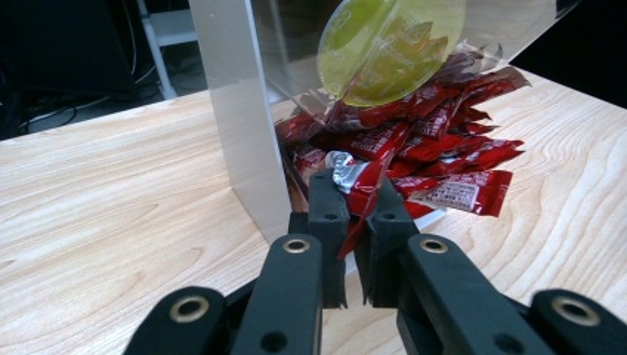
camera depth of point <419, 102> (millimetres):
143
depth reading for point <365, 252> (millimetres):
85
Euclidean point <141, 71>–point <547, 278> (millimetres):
1809
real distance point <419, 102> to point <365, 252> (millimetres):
85
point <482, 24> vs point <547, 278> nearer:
point <482, 24>
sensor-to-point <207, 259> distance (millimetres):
230
